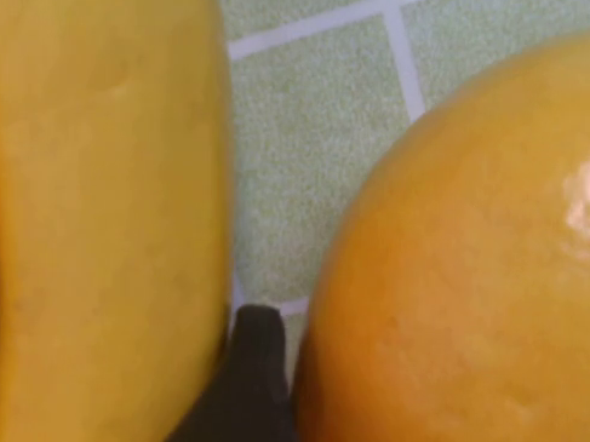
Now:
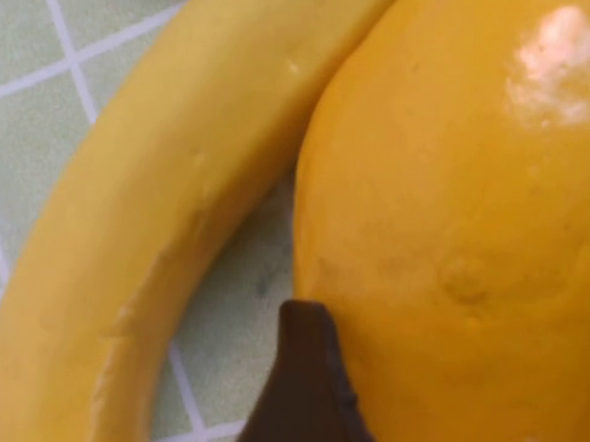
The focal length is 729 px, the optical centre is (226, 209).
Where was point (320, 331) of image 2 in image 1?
on the gripper
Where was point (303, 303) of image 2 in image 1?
on the gripper
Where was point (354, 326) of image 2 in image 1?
moved
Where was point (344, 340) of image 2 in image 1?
on the gripper
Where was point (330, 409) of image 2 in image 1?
on the gripper
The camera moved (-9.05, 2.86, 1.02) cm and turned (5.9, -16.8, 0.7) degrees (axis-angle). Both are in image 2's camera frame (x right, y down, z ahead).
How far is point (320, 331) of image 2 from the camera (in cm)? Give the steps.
In image 1: it moves with the camera, so can't triangulate
Estimated depth ≈ 10.1 cm
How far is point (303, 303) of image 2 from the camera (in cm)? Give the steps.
In image 1: it moves with the camera, so can't triangulate
Estimated depth ≈ 11.3 cm
